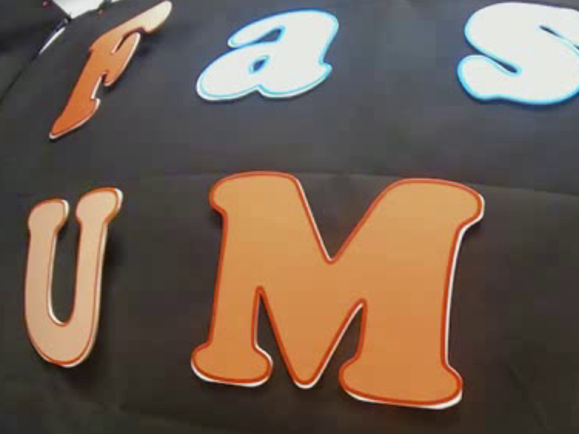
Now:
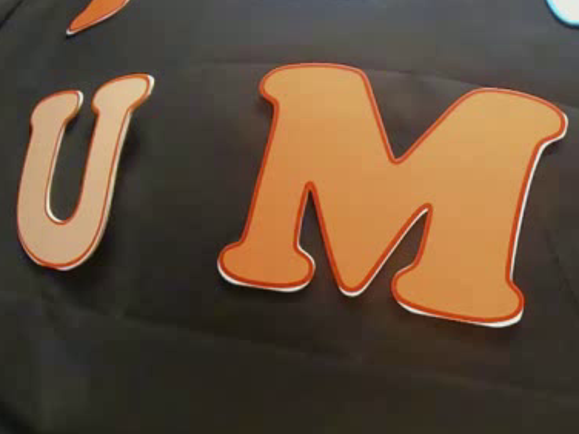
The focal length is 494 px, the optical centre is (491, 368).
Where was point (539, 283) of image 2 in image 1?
[476, 362]
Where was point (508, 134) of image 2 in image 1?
[429, 223]
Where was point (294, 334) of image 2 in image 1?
[263, 423]
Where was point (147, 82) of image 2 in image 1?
[116, 195]
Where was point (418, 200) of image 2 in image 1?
[353, 296]
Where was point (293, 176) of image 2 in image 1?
[245, 282]
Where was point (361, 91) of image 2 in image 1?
[295, 196]
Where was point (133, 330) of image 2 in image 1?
[128, 420]
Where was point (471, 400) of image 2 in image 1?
out of view
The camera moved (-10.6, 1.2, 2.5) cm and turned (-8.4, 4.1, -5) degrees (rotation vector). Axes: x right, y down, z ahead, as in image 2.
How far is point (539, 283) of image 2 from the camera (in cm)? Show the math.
Match in image 1: (476, 362)
Lens distortion: too large to triangulate
Depth by eye ≈ 53.1 cm
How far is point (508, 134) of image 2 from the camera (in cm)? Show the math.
Match in image 1: (429, 223)
Lens distortion: too large to triangulate
Depth by eye ≈ 47.8 cm
